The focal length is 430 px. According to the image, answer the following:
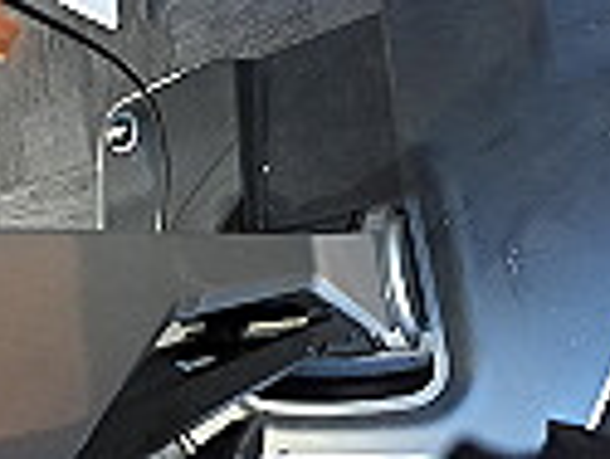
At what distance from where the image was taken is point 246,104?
20.64 inches

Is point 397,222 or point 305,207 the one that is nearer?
point 397,222

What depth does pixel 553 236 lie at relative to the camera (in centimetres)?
34.3

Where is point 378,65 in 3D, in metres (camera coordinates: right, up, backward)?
(0.083, 0.184, -0.478)

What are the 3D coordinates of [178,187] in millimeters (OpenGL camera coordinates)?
(-155, 51, -535)

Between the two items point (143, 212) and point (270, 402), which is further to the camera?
point (143, 212)

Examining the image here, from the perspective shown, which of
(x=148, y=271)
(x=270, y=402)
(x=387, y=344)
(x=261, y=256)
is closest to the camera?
(x=148, y=271)

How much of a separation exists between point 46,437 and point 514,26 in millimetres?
444

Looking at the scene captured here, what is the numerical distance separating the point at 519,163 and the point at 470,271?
103mm

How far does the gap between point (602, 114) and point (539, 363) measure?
21.3 centimetres

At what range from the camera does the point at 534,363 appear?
336 millimetres

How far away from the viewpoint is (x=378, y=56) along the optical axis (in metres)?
0.482

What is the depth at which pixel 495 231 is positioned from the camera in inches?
14.32

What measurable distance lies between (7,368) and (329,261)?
17.9cm

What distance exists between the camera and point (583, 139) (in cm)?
34.3

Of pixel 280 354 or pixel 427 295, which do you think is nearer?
pixel 280 354

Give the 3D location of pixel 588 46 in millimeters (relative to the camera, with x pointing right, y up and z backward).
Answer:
(243, 157, -351)

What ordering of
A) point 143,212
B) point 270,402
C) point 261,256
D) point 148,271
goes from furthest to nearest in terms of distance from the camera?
point 143,212, point 270,402, point 261,256, point 148,271

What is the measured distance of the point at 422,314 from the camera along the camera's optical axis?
350mm

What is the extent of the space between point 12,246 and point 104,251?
0.025 meters

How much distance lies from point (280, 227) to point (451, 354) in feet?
0.741

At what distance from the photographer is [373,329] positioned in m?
0.296

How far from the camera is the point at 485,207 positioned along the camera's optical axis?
370 millimetres
